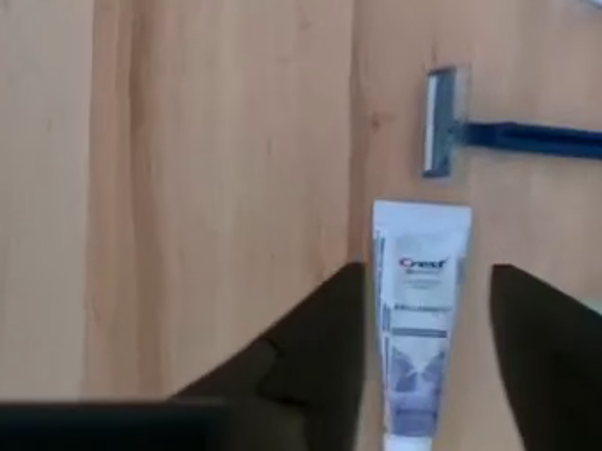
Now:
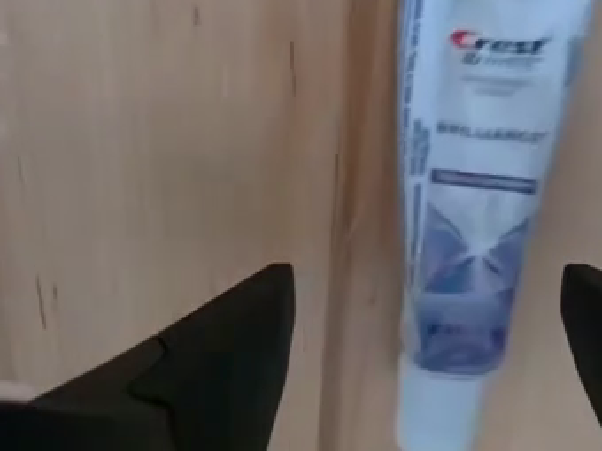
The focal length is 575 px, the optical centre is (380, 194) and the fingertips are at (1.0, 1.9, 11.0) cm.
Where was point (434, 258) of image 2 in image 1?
[397, 374]
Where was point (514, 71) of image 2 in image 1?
[431, 276]
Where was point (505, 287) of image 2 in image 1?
[434, 387]
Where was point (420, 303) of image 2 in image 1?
[391, 397]
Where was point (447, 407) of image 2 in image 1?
out of view
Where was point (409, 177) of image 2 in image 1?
[382, 333]
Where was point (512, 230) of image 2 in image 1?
[436, 357]
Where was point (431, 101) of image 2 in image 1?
[390, 294]
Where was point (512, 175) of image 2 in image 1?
[434, 329]
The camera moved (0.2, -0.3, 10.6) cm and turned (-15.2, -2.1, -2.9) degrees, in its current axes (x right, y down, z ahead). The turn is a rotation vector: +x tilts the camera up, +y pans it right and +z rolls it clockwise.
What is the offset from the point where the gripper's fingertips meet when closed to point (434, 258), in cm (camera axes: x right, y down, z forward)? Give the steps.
Same point in image 1: (397, 374)
Lens distortion: small
With the camera's turn undone = (397, 374) rotated by (15.2, 2.1, 2.9) degrees = (412, 217)
Shift in y = 217 − 258 = -41 px
Pixels from centre = 217 − 194 = 23 px
Depth = (focal length × move down − pixels from centre × move ahead) ÷ shift = (575 × (-0.3) − 23 × 10.6) ÷ (-41) = (-172.5 − 243.8) ÷ (-41) = -416.3 ÷ (-41) = 10.2 cm
Right of the camera = (x − centre x) × depth ÷ focal length = (434 − 380) × 10.2 ÷ 575 = 1.0 cm
Down from the camera = (y − centre y) × depth ÷ focal length = (258 − 194) × 10.2 ÷ 575 = 1.1 cm
Offset = (right, down, depth) − fingertips = (1.0, 1.1, 10.2) − (1.0, 1.9, 11.0) = (0.0, -0.8, -0.8) cm
Would the fingertips close on that exact spot? maybe
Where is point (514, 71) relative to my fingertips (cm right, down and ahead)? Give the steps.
Same point in image 1: (431, 276)
Lens distortion: small
With the camera's turn undone = (431, 276) rotated by (15.2, 2.1, 2.9) degrees = (452, 126)
Shift in x = 452 − 514 = -62 px
Pixels from centre = 452 − 380 = 72 px
Depth = (focal length × move right − pixels from centre × move ahead) ÷ shift = (575 × 0.2 − 72 × 10.6) ÷ (-62) = (115 − 763.2) ÷ (-62) = -648.2 ÷ (-62) = 10.5 cm
Right of the camera = (x − centre x) × depth ÷ focal length = (514 − 380) × 10.5 ÷ 575 = 2.4 cm
Down from the camera = (y − centre y) × depth ÷ focal length = (71 − 194) × 10.5 ÷ 575 = -2.2 cm
Offset = (right, down, depth) − fingertips = (2.4, -2.2, 10.5) − (1.0, 1.9, 11.0) = (1.4, -4.1, -0.5) cm
Would the fingertips close on that exact spot? no
